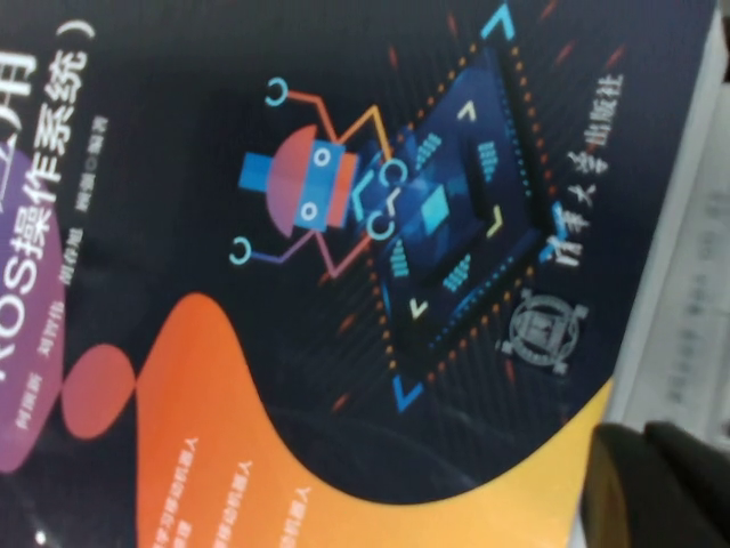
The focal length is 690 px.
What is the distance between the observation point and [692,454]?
102 millimetres

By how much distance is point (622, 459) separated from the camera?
0.333ft

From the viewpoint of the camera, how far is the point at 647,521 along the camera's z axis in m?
0.085

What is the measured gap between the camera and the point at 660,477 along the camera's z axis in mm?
95
